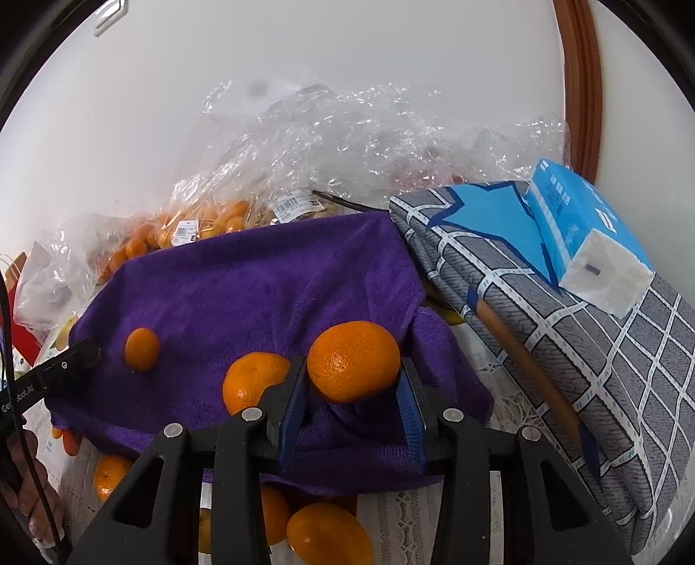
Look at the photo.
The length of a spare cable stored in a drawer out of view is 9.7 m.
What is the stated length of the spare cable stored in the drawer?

The stated length of the spare cable is 9.7 m.

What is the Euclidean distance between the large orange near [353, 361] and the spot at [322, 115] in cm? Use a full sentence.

Taking depth into account, the large orange near [353, 361] and the spot at [322, 115] are 33.0 centimetres apart.

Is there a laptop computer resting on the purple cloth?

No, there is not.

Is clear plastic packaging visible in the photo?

Yes, clear plastic packaging is visible in the photo.

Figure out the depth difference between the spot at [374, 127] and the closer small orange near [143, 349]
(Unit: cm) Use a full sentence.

The offset in depth of the spot at [374, 127] relative to the small orange near [143, 349] is 14.9 centimetres.

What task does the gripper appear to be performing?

The gripper appears to be picking up or placing an orange fruit at the purple cloth.

